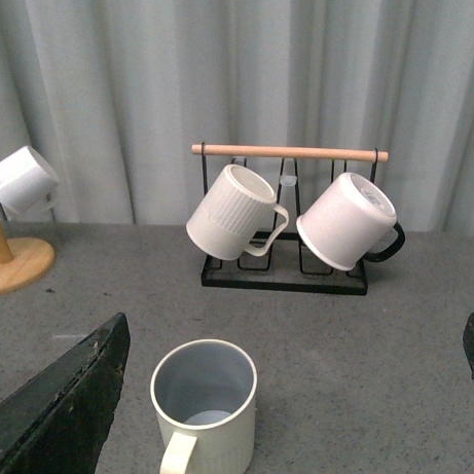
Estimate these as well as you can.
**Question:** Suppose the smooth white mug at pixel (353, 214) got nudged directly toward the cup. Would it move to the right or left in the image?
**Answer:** left

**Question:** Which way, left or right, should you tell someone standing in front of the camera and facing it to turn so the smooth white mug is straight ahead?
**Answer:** left

